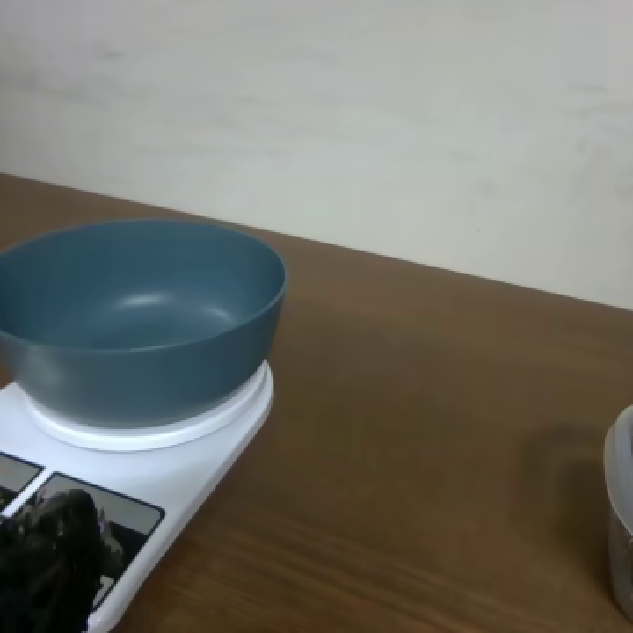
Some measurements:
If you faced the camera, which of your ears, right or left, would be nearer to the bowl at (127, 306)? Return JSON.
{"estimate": "right"}

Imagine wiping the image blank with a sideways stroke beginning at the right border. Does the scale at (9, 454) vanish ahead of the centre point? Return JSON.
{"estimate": "no"}

